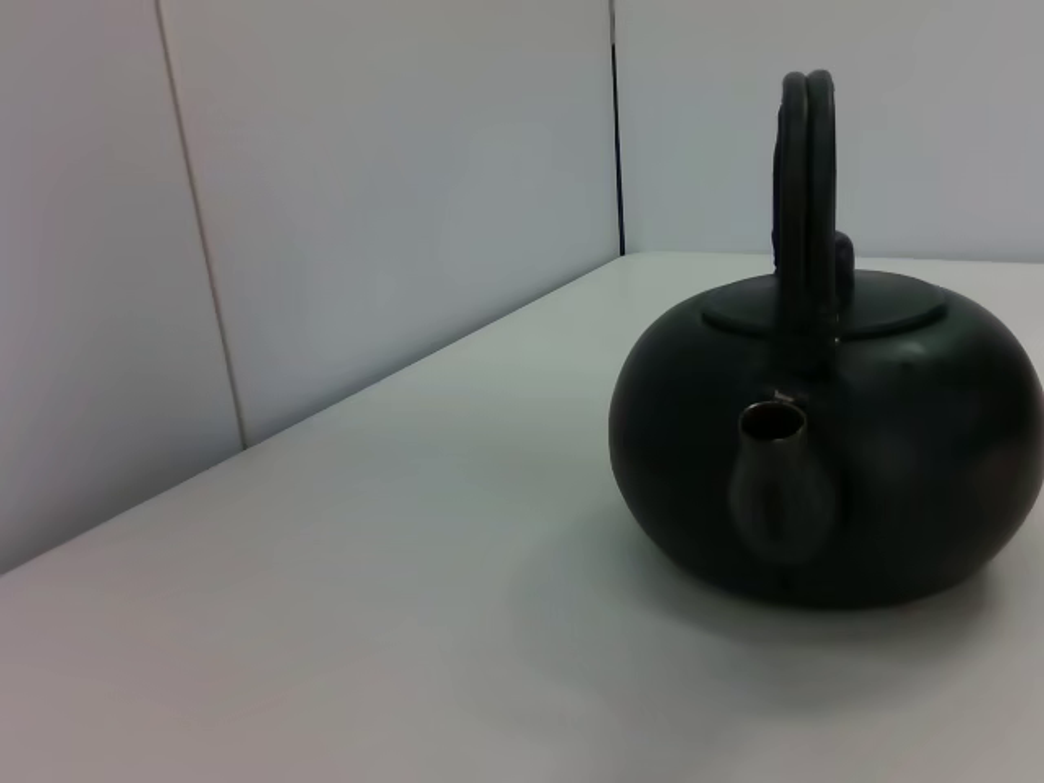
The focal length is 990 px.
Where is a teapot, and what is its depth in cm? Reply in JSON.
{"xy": [827, 424], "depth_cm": 27.1}
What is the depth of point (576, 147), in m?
0.71
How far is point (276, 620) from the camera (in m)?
0.34
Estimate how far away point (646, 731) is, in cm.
26.5
